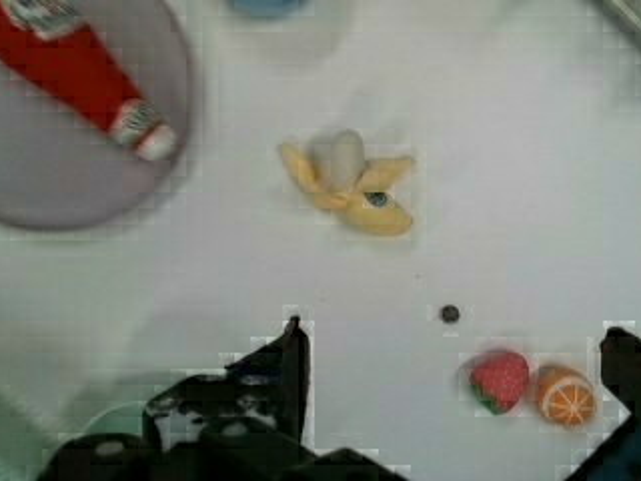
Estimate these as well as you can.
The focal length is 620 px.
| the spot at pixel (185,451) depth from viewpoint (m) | 0.102 |
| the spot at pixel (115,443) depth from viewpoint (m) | 0.096 |
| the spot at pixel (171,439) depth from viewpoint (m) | 0.105 |
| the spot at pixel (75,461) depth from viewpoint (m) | 0.092 |
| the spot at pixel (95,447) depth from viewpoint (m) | 0.096 |
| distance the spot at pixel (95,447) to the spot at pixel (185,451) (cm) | 1.4 |
